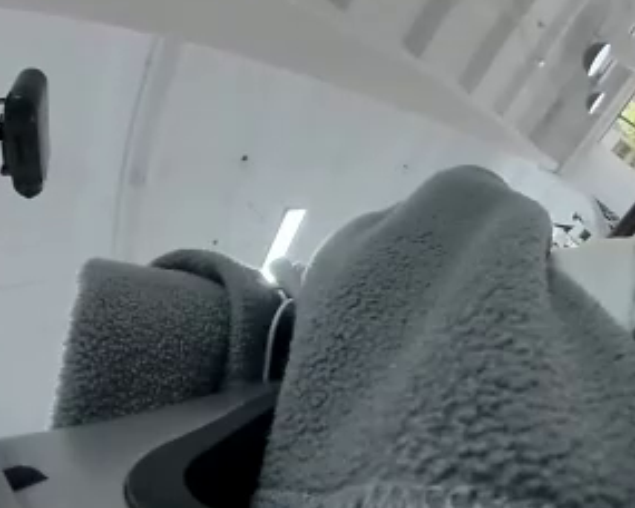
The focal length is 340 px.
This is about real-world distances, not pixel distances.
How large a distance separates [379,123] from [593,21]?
14.399 feet

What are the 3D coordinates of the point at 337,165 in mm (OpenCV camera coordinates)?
(208, -1030, 3931)

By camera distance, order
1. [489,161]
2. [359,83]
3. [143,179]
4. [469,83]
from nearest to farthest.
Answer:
1. [359,83]
2. [143,179]
3. [469,83]
4. [489,161]

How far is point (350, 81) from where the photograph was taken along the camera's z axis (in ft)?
4.160

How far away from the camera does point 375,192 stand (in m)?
4.854

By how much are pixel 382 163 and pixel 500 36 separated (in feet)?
7.976

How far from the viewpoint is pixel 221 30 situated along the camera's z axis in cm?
82.8

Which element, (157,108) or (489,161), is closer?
(157,108)

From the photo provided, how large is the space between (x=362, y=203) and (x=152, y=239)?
288.0cm

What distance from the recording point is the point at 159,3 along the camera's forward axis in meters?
0.678

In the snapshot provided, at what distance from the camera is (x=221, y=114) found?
99.07 inches

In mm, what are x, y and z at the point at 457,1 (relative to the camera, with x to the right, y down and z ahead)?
(1319, -2731, 2804)

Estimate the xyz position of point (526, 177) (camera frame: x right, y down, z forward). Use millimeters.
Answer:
(3630, -1357, 5031)

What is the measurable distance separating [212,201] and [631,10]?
23.990ft

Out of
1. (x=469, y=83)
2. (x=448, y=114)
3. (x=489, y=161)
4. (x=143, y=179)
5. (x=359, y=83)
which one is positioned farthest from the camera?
(x=489, y=161)

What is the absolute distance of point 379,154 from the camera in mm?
4252

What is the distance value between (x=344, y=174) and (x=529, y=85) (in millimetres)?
3709

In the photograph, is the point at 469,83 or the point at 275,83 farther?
the point at 469,83

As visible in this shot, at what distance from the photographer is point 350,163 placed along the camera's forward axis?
4.034m

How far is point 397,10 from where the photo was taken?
8.419 ft

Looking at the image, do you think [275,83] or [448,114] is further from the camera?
[275,83]

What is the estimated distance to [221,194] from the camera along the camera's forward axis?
10.259 feet

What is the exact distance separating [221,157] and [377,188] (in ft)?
8.570
